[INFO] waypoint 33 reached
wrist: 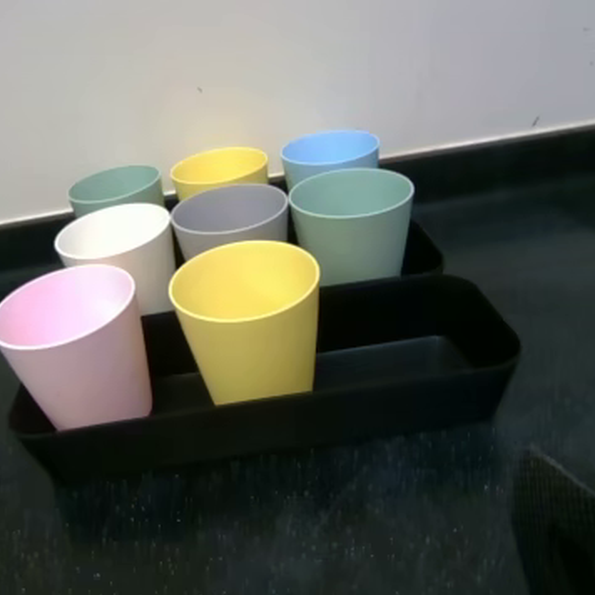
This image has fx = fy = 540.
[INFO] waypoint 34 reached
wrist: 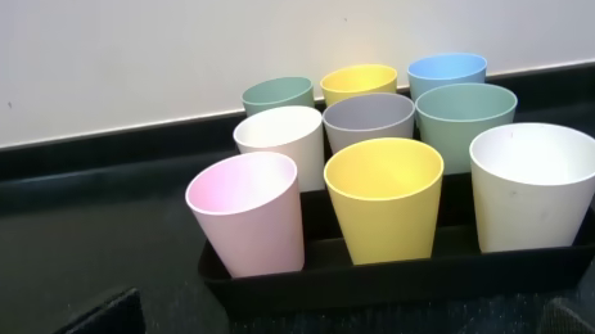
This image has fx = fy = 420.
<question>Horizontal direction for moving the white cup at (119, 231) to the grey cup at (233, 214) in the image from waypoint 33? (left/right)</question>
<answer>right</answer>
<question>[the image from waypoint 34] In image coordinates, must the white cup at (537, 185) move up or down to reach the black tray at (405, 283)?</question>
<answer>down</answer>
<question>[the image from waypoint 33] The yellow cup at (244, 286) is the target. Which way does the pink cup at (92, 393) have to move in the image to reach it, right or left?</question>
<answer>right</answer>
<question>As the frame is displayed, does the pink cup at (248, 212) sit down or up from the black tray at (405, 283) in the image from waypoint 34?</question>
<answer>up</answer>
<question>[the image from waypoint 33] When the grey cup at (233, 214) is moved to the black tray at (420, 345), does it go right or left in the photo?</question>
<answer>right</answer>
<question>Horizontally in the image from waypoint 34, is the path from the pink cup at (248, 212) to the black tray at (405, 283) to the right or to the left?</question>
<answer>right</answer>
